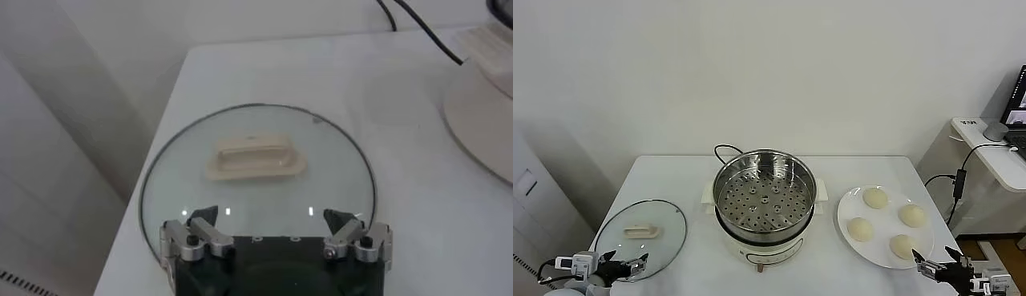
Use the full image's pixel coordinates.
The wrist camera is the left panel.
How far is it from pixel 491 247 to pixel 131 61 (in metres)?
0.694

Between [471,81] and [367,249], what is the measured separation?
29.1 cm

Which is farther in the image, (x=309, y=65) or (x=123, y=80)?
(x=123, y=80)

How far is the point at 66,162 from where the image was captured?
1.824ft

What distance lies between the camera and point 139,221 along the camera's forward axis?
0.964 feet

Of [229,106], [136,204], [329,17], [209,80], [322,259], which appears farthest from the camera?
[329,17]

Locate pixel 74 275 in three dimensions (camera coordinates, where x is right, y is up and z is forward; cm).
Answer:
(-40.0, -27.4, 56.8)

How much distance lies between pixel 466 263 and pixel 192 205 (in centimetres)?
28.4

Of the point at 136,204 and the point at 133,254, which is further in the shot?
the point at 136,204

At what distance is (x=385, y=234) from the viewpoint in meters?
0.159

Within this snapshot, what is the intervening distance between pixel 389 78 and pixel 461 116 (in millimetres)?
145

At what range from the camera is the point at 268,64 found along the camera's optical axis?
0.508 meters

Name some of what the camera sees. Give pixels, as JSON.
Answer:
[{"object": "glass lid", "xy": [256, 193]}]

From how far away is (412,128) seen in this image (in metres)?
0.370

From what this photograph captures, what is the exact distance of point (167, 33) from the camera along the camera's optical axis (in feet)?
1.848

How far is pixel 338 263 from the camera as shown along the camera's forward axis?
14.1cm

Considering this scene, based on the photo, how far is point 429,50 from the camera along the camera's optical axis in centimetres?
49.9

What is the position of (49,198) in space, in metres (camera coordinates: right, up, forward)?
(-0.406, -0.095, 0.508)
